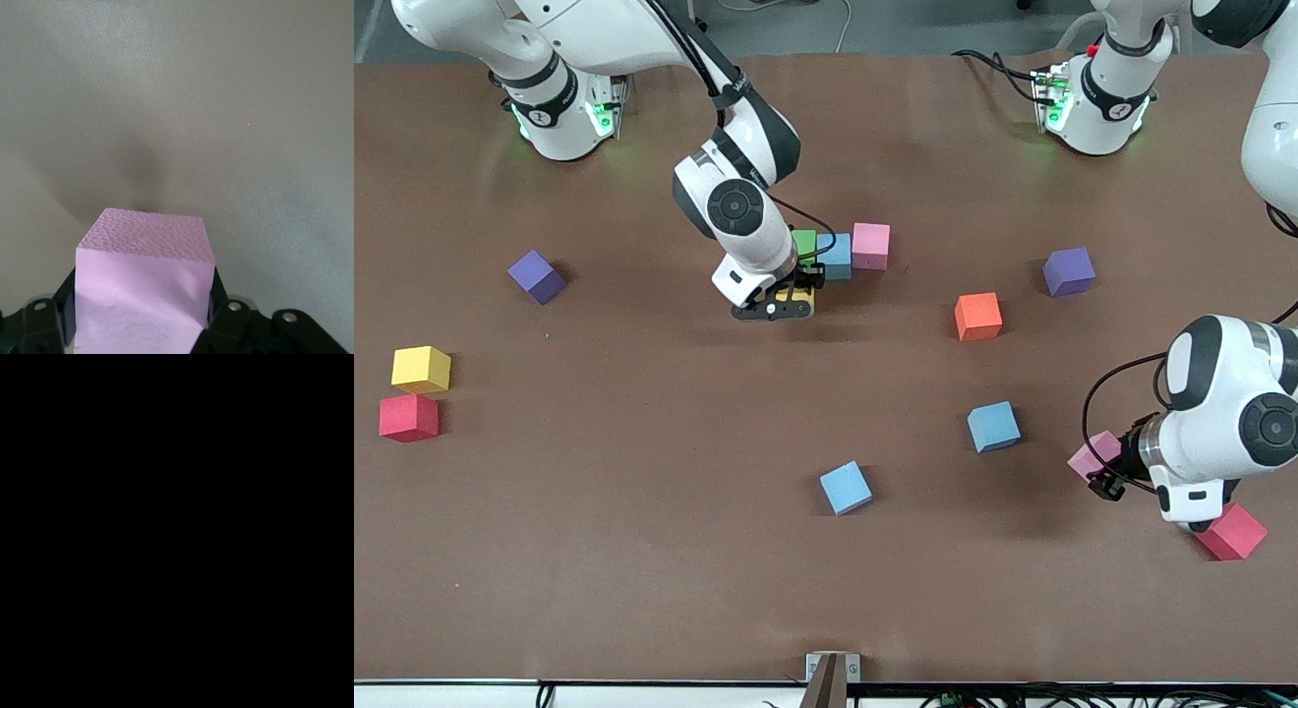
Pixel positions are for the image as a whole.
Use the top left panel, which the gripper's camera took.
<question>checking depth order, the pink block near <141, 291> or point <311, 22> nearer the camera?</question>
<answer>the pink block near <141, 291></answer>
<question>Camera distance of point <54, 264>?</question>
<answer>248 mm</answer>
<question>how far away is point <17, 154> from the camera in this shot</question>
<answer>224 mm</answer>
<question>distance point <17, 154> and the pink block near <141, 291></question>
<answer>167 mm</answer>
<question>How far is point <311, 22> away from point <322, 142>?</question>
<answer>86 mm</answer>
